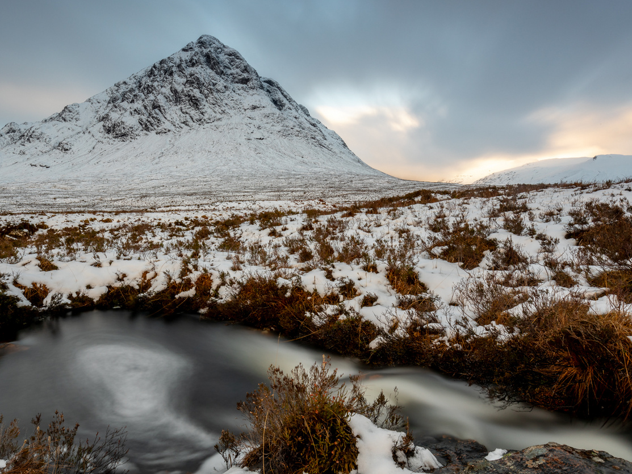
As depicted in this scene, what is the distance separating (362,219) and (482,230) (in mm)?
4173

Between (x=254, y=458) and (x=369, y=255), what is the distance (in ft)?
17.8

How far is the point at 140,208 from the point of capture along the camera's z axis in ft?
96.2

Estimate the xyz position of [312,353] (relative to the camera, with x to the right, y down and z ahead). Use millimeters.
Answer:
(-116, 2003, 5803)

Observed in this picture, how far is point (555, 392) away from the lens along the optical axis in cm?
428

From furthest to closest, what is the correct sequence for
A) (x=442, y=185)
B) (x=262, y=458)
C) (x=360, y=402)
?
(x=442, y=185), (x=360, y=402), (x=262, y=458)

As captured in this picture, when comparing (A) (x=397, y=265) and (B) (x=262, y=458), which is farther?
(A) (x=397, y=265)

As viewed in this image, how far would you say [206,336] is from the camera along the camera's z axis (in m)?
6.51

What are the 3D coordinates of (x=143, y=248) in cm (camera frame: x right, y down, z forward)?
(-520, 35, 938)

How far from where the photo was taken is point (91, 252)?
9.01 metres

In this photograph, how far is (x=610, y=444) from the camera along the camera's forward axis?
146 inches

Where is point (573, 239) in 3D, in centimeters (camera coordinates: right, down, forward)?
(580, 3, 823)

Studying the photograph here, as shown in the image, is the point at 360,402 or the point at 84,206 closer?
the point at 360,402

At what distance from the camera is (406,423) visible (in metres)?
4.05

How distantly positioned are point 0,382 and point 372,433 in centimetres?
584

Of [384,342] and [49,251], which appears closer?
[384,342]

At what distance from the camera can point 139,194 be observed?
50.6 metres

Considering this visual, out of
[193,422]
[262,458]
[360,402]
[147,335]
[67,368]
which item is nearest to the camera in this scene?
[262,458]

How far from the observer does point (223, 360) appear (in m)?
5.79

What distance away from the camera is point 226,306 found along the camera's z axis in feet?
22.7

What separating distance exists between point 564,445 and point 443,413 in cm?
135

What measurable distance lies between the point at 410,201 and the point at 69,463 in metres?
16.0

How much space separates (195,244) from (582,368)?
870 cm
